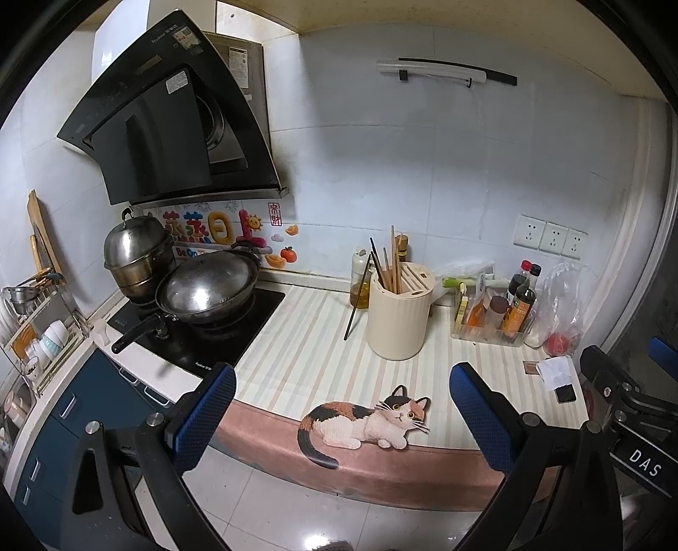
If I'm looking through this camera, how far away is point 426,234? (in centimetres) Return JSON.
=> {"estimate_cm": 68.8}
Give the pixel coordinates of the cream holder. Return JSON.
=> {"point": [398, 312]}
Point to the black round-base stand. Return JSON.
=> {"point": null}
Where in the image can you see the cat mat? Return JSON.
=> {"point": [369, 420]}
